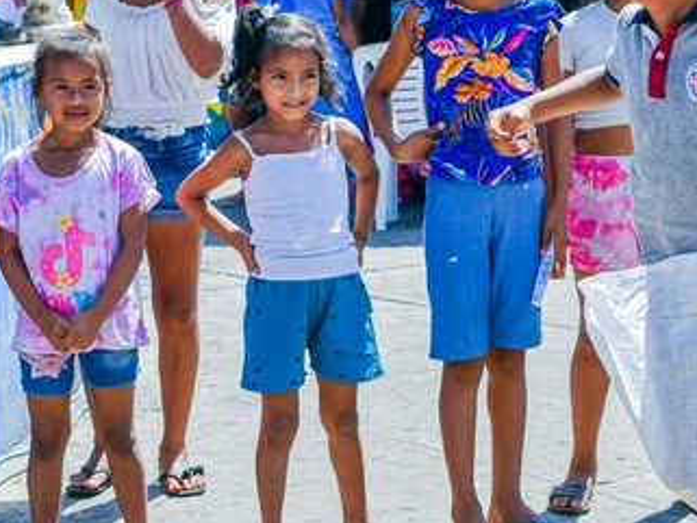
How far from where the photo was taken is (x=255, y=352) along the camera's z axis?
490 cm

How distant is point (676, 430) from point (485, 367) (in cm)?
162

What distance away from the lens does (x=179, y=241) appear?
557cm

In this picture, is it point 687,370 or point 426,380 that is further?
point 426,380

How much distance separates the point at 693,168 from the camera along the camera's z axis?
161 inches

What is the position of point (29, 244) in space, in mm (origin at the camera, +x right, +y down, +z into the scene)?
(-775, -42, 4804)

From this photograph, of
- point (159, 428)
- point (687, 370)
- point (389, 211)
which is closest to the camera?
point (687, 370)

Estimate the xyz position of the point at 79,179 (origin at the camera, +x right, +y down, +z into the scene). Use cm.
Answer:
(-66, -20, 483)

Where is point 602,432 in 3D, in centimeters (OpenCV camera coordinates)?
(79, 53, 619)

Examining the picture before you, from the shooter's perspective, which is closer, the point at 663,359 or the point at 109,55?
the point at 663,359

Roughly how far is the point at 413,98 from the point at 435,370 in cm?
361

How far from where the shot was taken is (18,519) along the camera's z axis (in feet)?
17.5

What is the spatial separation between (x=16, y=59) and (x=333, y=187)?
1779 mm

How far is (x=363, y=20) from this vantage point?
11.4m

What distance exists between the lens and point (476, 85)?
4954mm

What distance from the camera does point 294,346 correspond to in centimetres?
489

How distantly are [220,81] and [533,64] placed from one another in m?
1.08

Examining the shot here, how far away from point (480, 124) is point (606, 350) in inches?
42.4

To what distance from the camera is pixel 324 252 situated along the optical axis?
16.0 feet

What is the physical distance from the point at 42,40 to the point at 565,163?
1.37 m

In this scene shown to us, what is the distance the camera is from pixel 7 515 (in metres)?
5.37

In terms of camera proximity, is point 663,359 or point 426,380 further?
point 426,380

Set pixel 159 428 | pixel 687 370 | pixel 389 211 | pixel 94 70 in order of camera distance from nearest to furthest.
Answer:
pixel 687 370 → pixel 94 70 → pixel 159 428 → pixel 389 211
